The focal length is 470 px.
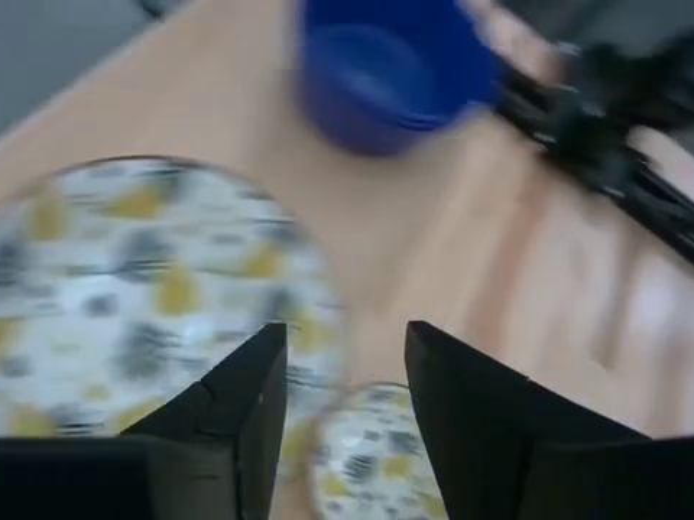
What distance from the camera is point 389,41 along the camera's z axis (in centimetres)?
30.3

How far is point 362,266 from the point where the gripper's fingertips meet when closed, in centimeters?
15.1

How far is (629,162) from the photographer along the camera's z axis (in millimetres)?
599

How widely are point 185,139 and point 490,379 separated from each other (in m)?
0.220

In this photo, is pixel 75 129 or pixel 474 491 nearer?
pixel 474 491

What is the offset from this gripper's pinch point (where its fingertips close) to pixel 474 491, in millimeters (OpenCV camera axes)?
(19, 17, -34)

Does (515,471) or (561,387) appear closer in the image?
(515,471)

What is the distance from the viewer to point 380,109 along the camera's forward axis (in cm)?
24.0

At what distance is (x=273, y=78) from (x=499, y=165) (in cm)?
35.1

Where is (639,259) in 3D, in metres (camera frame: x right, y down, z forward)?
(0.349, -0.001, 0.587)

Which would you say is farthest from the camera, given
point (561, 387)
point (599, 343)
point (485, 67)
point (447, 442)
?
point (599, 343)

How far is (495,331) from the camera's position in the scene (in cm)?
46.5

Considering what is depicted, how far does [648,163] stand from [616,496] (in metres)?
0.692

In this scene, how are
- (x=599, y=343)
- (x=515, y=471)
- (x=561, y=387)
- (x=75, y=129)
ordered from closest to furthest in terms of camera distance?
(x=515, y=471)
(x=75, y=129)
(x=561, y=387)
(x=599, y=343)

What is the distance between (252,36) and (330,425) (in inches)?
11.14

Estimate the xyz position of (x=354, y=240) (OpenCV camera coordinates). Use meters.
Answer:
(0.004, -0.011, 0.264)

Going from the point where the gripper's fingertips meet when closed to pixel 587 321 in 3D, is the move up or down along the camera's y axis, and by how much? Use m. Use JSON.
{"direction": "down", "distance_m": 0.045}

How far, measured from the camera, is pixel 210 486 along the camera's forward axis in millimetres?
48

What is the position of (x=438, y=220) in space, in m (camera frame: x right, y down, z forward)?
(0.093, -0.041, 0.492)

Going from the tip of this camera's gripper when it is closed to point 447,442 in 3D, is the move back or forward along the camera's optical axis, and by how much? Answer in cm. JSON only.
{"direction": "back", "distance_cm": 2.5}

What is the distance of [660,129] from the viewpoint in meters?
0.521

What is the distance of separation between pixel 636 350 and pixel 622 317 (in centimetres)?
3.7

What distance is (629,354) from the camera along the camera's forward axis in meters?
0.521

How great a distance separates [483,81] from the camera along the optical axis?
26.9cm

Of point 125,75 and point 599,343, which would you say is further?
point 599,343

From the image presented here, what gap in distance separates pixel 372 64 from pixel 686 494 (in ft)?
0.954

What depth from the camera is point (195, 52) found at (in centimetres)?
27.1
